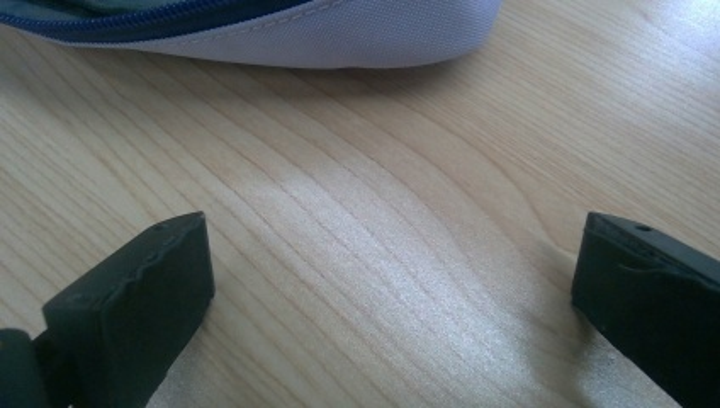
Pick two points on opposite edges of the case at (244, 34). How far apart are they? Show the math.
Actual size: about 12.8 cm
Edges: (36, 34), (488, 34)
Size in the image = 488 - 36 = 452 px
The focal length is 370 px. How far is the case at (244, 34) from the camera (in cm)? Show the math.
Depth = focal length * actual size / size in the image = 370 * 12.8 / 452 = 10.5 cm
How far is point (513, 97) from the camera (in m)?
0.12
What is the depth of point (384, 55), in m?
0.11
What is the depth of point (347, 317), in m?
0.09
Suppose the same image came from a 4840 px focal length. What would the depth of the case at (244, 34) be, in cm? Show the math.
Depth = focal length * actual size / size in the image = 4840 * 12.8 / 452 = 137.1 cm
